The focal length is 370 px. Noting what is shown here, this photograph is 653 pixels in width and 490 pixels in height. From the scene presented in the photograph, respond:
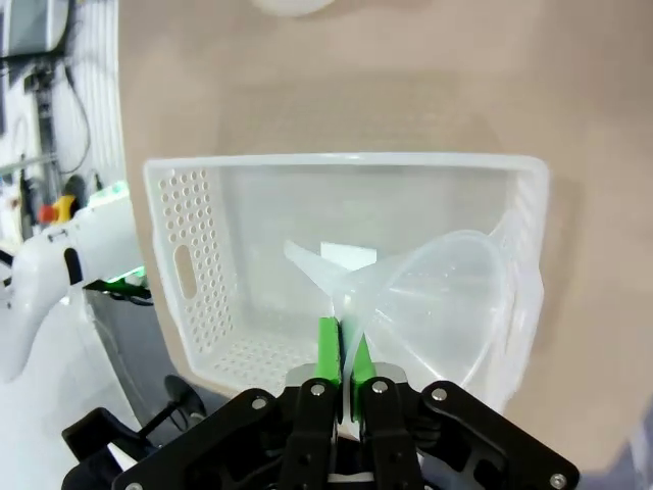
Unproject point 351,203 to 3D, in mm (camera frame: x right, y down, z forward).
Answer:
(18, -38, 296)

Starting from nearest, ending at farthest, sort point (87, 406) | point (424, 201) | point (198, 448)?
point (198, 448), point (424, 201), point (87, 406)

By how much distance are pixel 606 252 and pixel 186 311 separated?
0.36 m

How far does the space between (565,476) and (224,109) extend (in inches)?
13.61

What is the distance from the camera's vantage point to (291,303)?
1.182 ft

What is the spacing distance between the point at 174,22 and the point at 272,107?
156mm

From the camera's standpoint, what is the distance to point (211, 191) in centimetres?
34.5

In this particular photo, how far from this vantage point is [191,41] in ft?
0.99

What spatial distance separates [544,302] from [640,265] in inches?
3.42

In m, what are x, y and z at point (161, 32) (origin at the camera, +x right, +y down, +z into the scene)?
(-0.176, -0.230, 0.313)

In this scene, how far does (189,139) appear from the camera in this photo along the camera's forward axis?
343 mm

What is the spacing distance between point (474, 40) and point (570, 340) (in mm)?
245

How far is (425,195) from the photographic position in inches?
10.55

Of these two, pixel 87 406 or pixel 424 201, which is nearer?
pixel 424 201

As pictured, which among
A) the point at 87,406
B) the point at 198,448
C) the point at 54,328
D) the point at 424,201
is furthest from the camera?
the point at 87,406

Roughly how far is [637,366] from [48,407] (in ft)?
9.81

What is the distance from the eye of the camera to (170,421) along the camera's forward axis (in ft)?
7.13

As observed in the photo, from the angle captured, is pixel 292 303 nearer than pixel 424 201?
No

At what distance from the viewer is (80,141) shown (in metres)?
0.65

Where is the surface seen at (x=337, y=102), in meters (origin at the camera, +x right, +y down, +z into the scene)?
(0.007, -0.114, 0.269)

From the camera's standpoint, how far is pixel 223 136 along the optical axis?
12.74 inches

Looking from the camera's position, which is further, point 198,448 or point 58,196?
point 58,196

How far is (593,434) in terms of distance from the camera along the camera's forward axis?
26.9 centimetres
